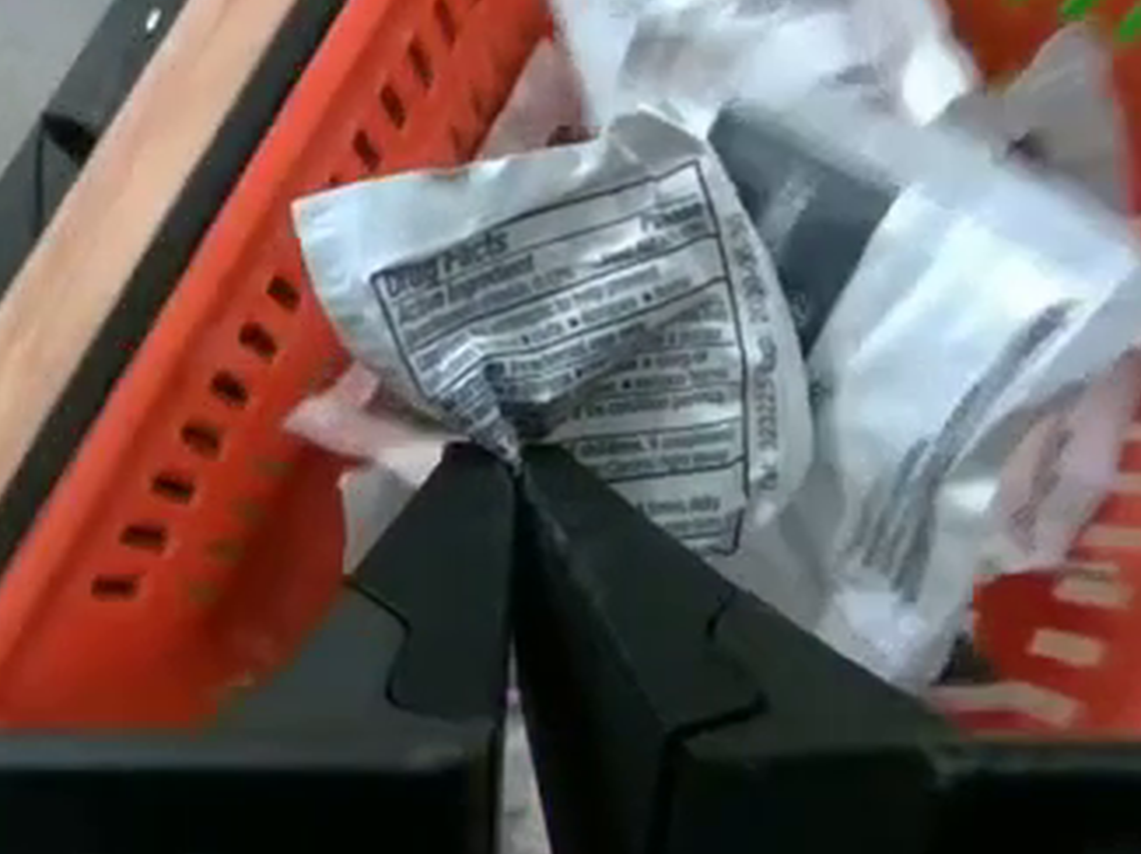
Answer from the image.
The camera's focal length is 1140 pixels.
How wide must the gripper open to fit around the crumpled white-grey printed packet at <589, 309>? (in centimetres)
approximately 3.2 centimetres
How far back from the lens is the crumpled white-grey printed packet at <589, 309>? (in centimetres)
approximately 9.9 centimetres
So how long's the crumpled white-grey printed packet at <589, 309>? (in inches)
approximately 1.8 inches
